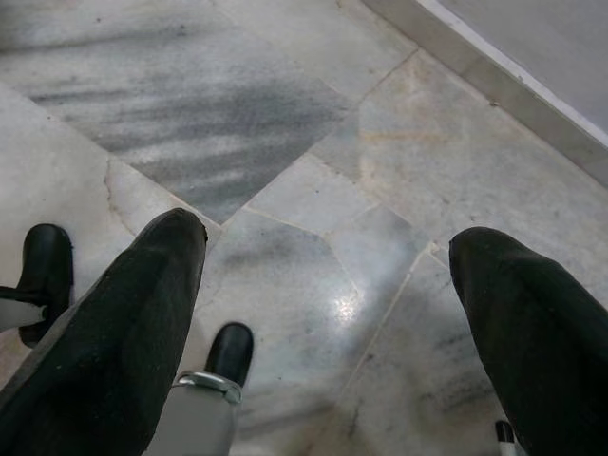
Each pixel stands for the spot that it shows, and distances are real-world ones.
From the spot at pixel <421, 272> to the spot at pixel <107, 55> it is 666 millimetres.
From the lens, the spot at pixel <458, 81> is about 729 millimetres away.
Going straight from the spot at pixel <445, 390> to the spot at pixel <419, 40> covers 635 millimetres.
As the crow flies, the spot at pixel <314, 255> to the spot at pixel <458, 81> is 425 millimetres.
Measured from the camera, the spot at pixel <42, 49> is 655 millimetres away.
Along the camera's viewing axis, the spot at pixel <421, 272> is 696 millimetres out.
